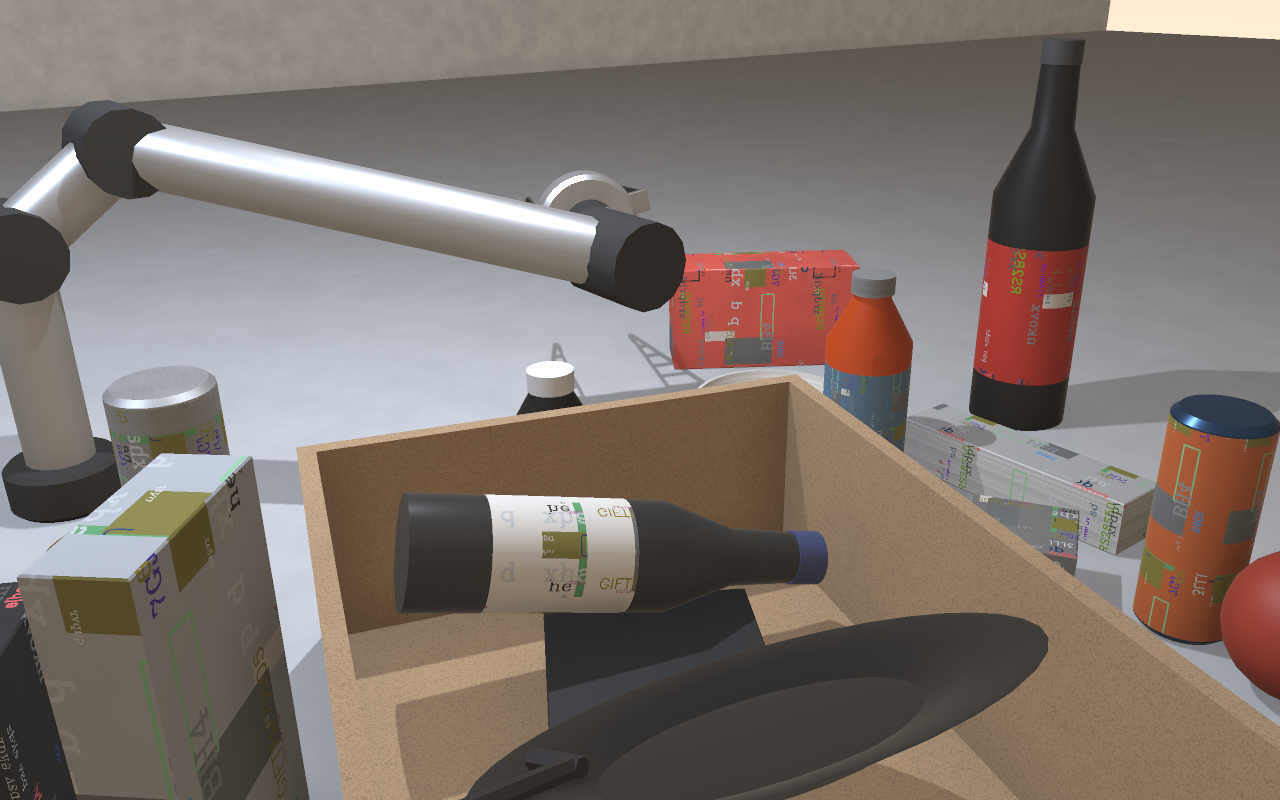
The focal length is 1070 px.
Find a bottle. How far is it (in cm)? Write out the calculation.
Location: (1036, 258)
Endpoints: (989, 225), (1089, 240)
Span in pixels = √((1089 - 989)² + (240 - 225)²) = 101 px
Physical span ≈ 7.4 cm
Distance from the camera = focal length × physical span / span in pixels = 1070 × 7.4 / 101 = 78.4 cm
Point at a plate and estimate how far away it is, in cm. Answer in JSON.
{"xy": [789, 711], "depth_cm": 44.0}
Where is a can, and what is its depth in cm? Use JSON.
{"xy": [1203, 513], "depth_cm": 57.2}
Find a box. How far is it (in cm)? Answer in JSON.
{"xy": [1031, 474], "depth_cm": 73.0}
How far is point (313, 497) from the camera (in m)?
0.525
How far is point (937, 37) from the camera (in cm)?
460.8
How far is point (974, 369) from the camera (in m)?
0.899
